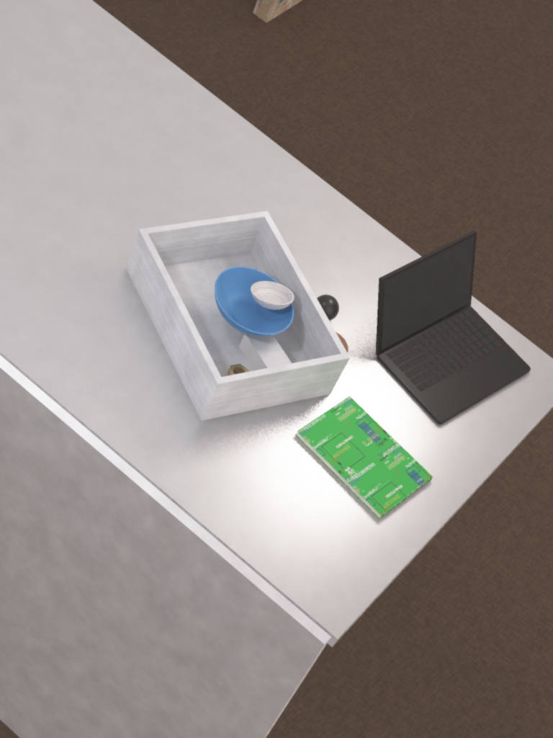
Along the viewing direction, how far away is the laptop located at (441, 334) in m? 3.58 m
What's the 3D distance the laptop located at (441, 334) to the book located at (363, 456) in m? 0.41 m
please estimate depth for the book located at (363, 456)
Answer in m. 3.31 m
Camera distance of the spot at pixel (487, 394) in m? 3.51 m
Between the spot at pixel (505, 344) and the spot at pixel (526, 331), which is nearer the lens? The spot at pixel (505, 344)
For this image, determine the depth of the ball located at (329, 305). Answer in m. 3.48 m
